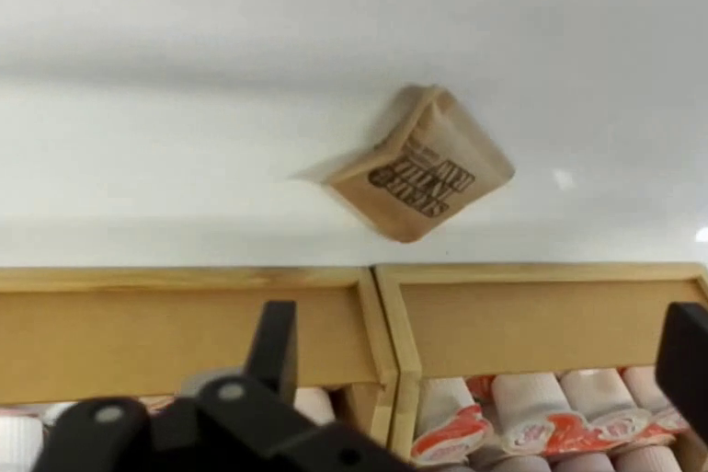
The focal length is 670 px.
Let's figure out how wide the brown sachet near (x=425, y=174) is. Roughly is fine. 5cm
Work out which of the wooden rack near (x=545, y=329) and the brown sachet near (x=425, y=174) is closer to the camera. The brown sachet
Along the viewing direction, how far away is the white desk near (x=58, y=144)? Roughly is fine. 20cm
